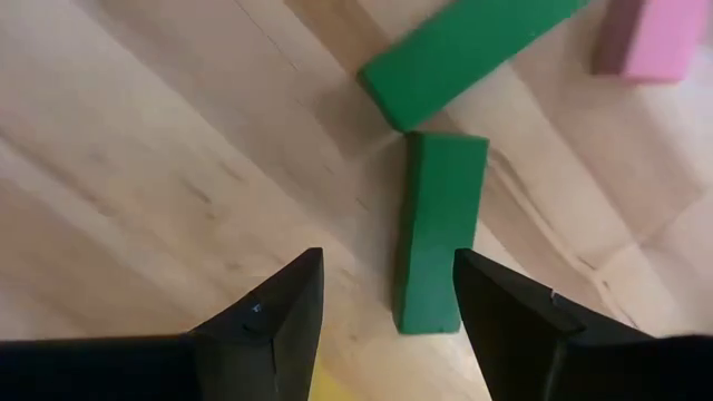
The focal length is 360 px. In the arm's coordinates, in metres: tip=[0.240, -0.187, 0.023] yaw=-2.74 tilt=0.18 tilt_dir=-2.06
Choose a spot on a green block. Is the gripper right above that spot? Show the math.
Green block: at (432, 227)
Going straight down, the gripper lands at: (377, 224)
Offset right in the image ≈ 0.019 m
Offset up in the image ≈ 0.002 m
Image right, in the arm's axes = (cos(yaw), sin(yaw)) = (cos(-2.74), sin(-2.74)) = (-0.920, -0.391)
Image up, in the arm's axes = (-sin(yaw), cos(yaw)) = (0.391, -0.920)
Move = offset right * image right + offset up * image up = 0.019 * (-0.920, -0.391) + 0.002 * (0.391, -0.920) = (-0.017, -0.009) m
Target = tip + move = (0.240, -0.187) + (-0.017, -0.009) = (0.223, -0.196) m
Length of the move = sqrt((-0.017)^2 + (-0.009)^2) = 0.019 m
Lined up (within 0.02 m)? 0.019 < 0.02, so yes
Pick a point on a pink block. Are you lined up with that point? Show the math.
Pink block: at (658, 40)
Going straight down, the gripper lands at: (377, 224)
Offset right in the image ≈ 0.106 m
Offset up in the image ≈ 0.070 m
Image right, in the arm's axes = (cos(yaw), sin(yaw)) = (cos(-2.74), sin(-2.74)) = (-0.920, -0.391)
Image up, in the arm's axes = (-sin(yaw), cos(yaw)) = (0.391, -0.920)
Move = offset right * image right + offset up * image up = 0.106 * (-0.920, -0.391) + 0.070 * (0.391, -0.920) = (-0.070, -0.106) m
Target = tip + move = (0.240, -0.187) + (-0.070, -0.106) = (0.170, -0.293) m
Length of the move = sqrt((-0.070)^2 + (-0.106)^2) = 0.127 m
Lined up (within 0.02 m)? 0.127 >= 0.02, so no
